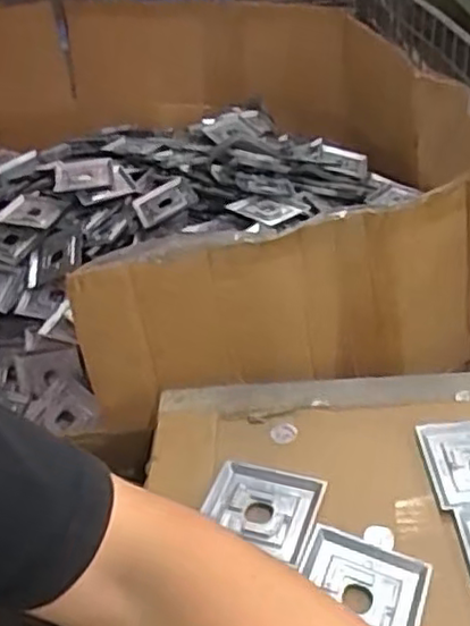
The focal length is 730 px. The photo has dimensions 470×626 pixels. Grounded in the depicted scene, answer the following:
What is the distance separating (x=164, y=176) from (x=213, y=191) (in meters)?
0.096

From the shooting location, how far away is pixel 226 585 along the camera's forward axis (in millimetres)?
330

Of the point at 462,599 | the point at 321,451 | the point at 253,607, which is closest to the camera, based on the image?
the point at 253,607

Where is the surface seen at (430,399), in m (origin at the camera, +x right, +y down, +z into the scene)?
(0.185, 0.081, 0.690)

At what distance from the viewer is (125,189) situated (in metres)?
1.109

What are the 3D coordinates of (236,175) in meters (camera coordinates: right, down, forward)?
(0.003, -0.214, 1.126)

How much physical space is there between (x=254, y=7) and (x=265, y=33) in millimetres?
54

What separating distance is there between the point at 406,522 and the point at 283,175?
66.3cm

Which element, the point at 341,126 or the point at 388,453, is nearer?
the point at 388,453

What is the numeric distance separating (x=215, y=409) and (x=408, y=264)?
0.247m

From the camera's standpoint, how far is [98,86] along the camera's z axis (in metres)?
1.585

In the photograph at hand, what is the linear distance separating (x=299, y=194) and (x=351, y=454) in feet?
1.772

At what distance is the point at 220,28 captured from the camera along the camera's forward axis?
55.77 inches

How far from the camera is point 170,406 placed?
699mm

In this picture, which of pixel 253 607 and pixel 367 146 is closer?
pixel 253 607

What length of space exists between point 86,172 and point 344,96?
519 millimetres

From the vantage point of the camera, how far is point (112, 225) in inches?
42.96

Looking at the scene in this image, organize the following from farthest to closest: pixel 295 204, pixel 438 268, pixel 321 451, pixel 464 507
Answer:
pixel 295 204
pixel 438 268
pixel 321 451
pixel 464 507

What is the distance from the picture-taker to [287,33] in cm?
134.8

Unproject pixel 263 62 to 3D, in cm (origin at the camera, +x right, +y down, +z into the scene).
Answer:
(5.6, -49.1, 141.0)

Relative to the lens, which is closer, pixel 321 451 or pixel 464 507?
pixel 464 507

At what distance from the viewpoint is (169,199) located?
3.596 feet

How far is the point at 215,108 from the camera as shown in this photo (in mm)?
1517
